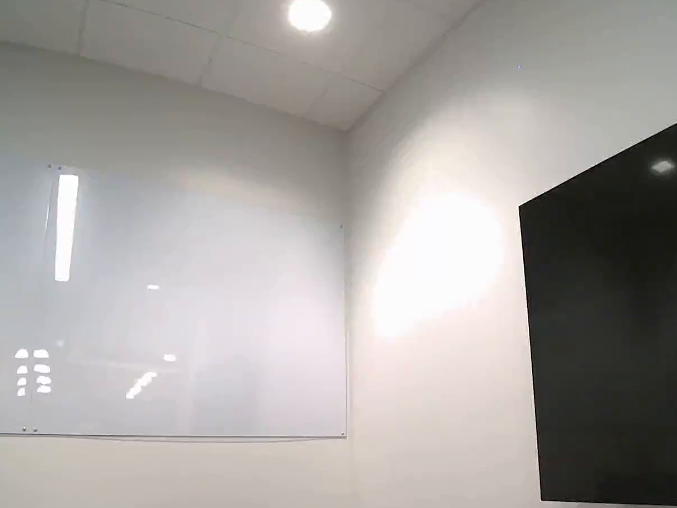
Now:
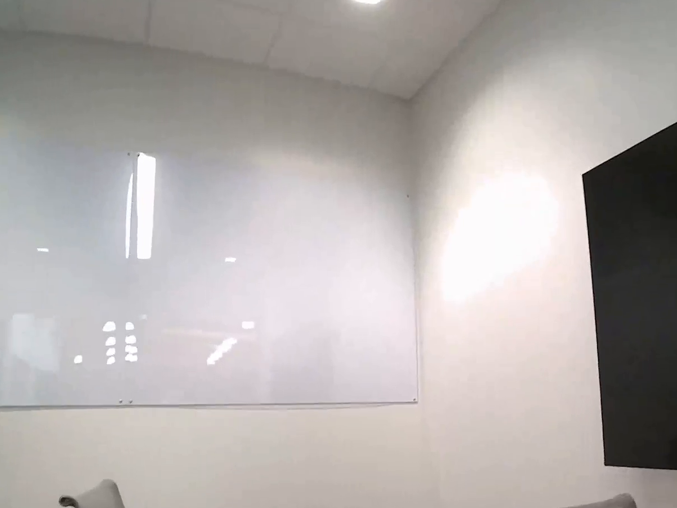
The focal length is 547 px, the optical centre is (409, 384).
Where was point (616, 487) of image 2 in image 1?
out of view
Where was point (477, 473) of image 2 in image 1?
out of view
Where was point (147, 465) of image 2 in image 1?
[52, 501]
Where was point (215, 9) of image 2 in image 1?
[153, 24]
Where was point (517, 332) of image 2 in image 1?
[451, 366]
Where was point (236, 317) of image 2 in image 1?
[157, 343]
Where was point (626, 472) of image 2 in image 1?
[563, 506]
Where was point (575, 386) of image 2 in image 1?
[510, 420]
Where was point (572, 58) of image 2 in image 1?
[511, 94]
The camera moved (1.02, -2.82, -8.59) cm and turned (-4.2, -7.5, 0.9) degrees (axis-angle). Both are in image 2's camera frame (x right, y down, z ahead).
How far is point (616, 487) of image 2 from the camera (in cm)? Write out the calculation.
In image 1: out of view, so can't triangulate
Estimated depth ≈ 182.8 cm
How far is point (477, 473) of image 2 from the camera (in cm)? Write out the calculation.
In image 1: out of view, so can't triangulate
Estimated depth ≈ 258.1 cm
